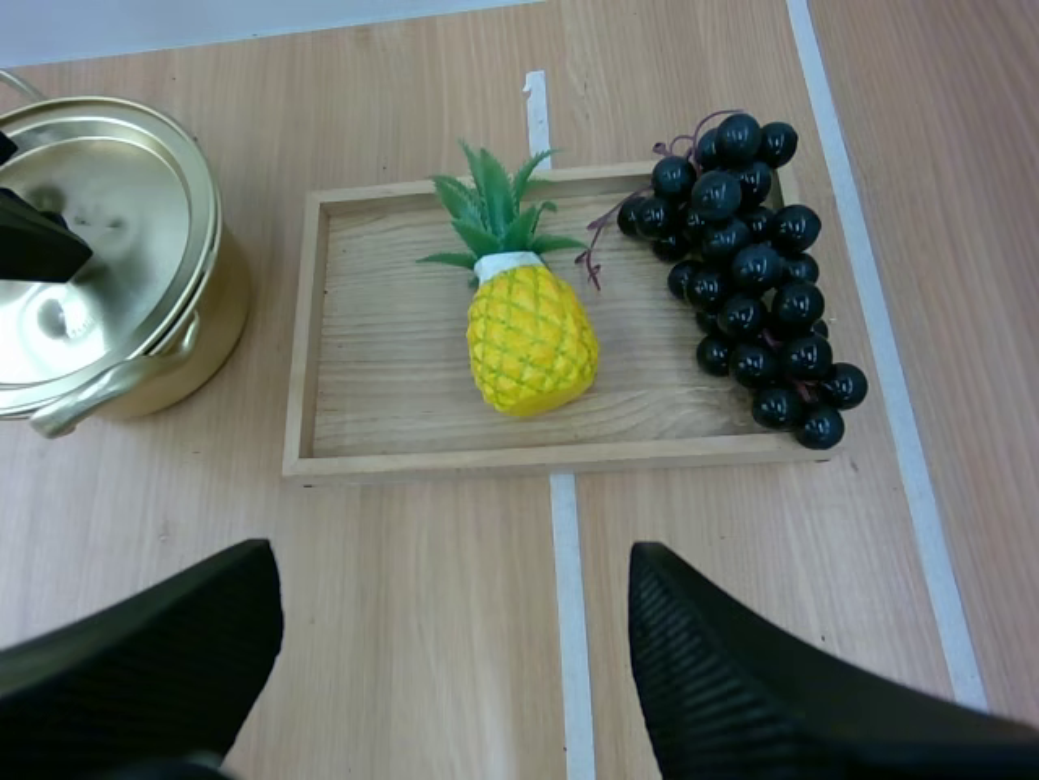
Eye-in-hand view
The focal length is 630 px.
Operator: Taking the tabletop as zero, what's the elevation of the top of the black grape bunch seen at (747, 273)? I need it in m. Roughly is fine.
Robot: 0.07 meters
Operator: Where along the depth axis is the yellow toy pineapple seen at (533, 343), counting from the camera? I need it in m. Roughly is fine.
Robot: 0.26 meters
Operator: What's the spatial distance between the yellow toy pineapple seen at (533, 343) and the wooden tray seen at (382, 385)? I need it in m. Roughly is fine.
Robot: 0.10 meters
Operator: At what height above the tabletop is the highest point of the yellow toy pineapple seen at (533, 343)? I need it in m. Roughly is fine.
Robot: 0.07 meters
